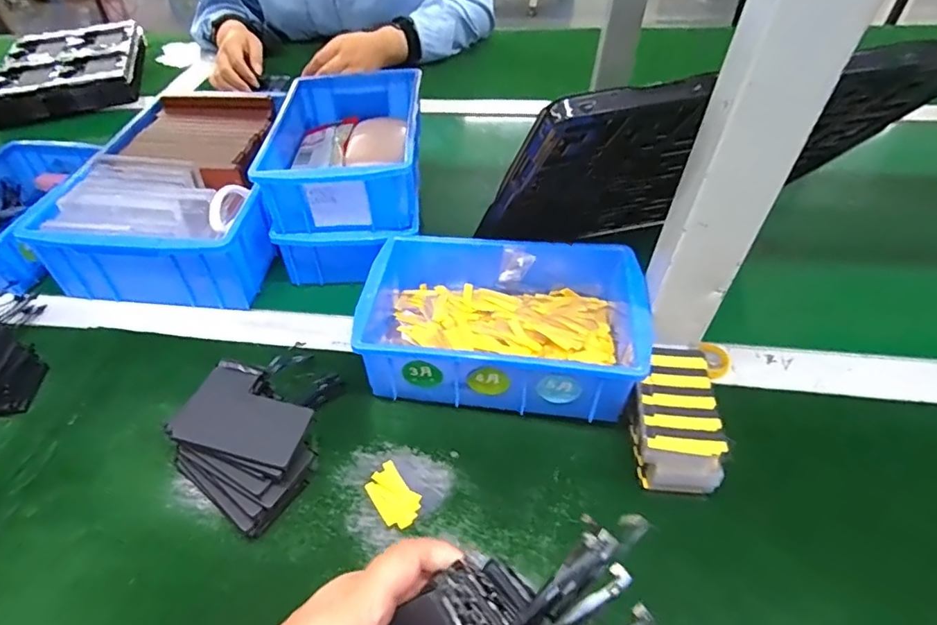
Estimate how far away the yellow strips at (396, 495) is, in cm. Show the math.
Opposite edges: (372, 473), (413, 522)
Real size ≈ 4.3 cm
Apparent size = sqrt((413 - 372)^2 + (522 - 473)^2) = 64 px
Focal length ≈ 540 px
Distance from the camera = focal length * real size / apparent size = 540 * 4.3 / 64 = 36.3 cm
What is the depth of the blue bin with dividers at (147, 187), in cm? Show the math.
Opposite edges: (16, 227), (268, 227)
Real size ≈ 26.0 cm
Apparent size = 268 - 16 = 252 px
Distance from the camera = focal length * real size / apparent size = 540 * 26.0 / 252 = 55.7 cm
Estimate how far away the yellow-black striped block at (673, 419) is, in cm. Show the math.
Opposite edges: (679, 347), (679, 493)
Real size ≈ 9.7 cm
Apparent size = 493 - 347 = 146 px
Distance from the camera = focal length * real size / apparent size = 540 * 9.7 / 146 = 35.9 cm
